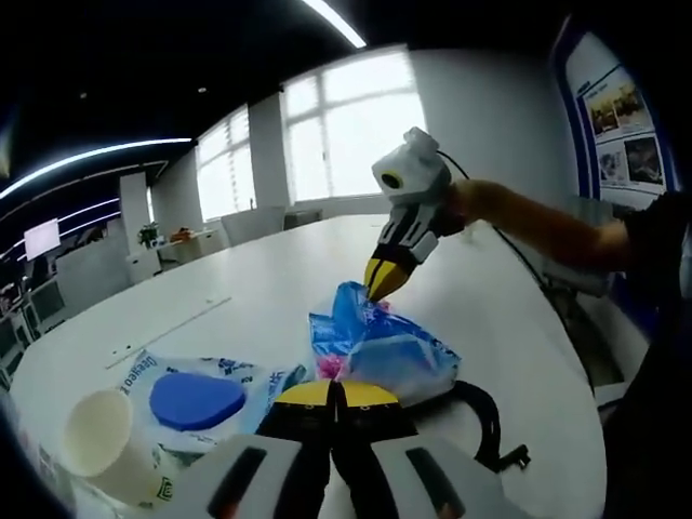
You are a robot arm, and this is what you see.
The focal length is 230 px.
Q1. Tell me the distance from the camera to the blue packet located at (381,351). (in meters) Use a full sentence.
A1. The scene depth at the blue packet located at (381,351) is 0.13 meters.

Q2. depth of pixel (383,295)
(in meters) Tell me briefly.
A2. Measured from the camera, pixel (383,295) is 0.24 meters away.

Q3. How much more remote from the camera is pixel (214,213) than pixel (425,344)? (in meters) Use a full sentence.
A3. The front-to-back separation from pixel (425,344) back to pixel (214,213) is 3.61 meters.

